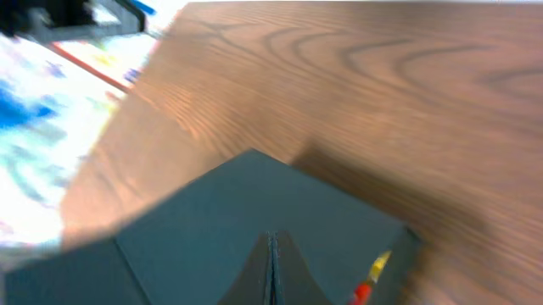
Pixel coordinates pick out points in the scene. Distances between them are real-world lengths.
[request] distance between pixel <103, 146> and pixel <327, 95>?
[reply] about 73.7 cm
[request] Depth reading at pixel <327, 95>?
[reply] about 42.3 cm
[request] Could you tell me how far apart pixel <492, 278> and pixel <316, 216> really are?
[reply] about 16.2 cm
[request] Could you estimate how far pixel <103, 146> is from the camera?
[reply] about 84.4 cm
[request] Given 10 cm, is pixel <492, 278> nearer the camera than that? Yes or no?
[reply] no
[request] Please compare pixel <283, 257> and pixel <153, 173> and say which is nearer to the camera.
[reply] pixel <283, 257>
